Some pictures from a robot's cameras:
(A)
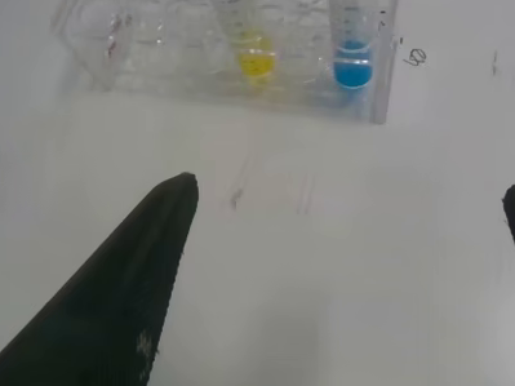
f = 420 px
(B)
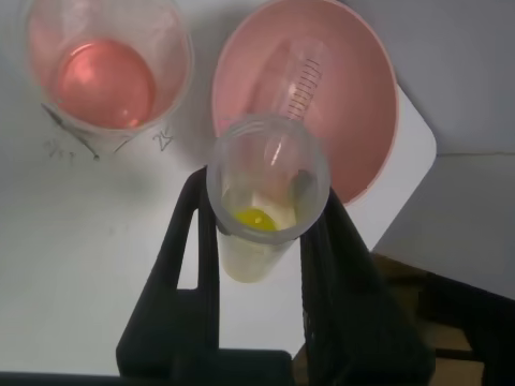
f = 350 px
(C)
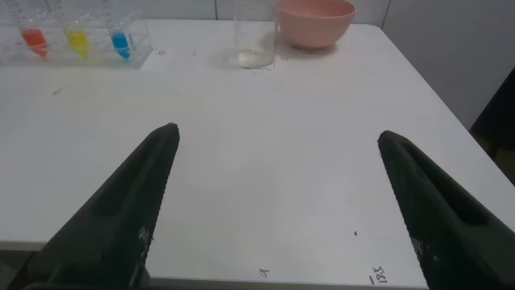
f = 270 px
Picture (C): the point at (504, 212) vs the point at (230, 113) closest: The point at (504, 212)
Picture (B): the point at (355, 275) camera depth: 8.5 cm
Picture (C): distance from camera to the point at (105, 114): 36.7 cm
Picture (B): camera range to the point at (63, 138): 24.3 cm
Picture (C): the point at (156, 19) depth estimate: 64.7 cm
